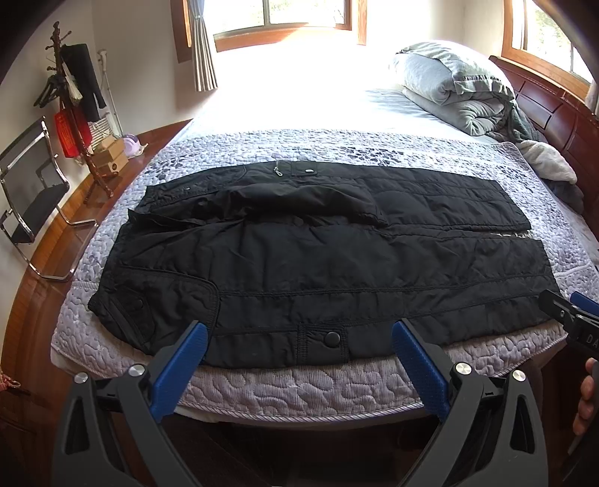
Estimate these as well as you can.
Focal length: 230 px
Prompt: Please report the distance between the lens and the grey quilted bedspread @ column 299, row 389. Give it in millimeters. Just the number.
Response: 227

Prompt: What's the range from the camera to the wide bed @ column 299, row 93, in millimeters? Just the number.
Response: 1069

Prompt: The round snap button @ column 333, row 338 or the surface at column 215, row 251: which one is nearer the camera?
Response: round snap button @ column 333, row 338

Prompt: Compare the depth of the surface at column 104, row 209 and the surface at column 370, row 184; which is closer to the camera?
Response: surface at column 370, row 184

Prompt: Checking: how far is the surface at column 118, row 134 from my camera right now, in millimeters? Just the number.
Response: 1629

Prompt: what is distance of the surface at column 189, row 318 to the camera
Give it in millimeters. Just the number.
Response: 252

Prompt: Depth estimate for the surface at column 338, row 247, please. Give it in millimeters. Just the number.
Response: 325

